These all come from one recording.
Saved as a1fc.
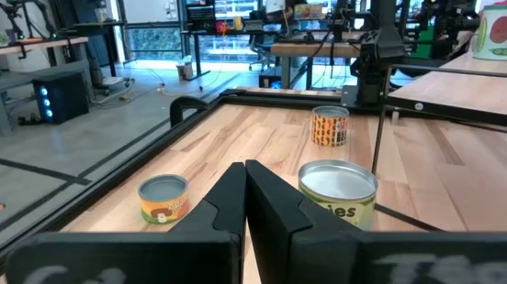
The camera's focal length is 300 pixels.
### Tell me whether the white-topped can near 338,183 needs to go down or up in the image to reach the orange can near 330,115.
up

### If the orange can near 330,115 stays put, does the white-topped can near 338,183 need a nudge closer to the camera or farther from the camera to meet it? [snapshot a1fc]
farther

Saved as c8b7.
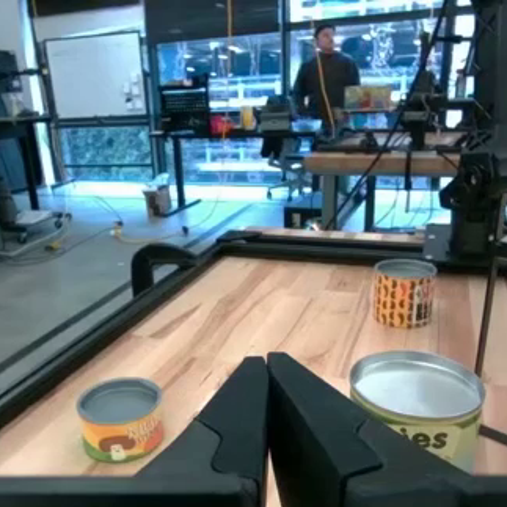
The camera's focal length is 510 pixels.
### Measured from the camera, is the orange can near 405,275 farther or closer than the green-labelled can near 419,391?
farther

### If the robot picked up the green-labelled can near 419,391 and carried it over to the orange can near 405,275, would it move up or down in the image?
up

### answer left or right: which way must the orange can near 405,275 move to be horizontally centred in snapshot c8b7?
left

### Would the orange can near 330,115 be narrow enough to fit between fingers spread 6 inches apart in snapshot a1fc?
yep

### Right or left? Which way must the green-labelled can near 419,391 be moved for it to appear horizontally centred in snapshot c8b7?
left

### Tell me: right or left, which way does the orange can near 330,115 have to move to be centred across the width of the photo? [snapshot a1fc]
left

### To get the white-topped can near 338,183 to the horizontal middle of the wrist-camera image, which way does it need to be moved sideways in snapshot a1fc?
left

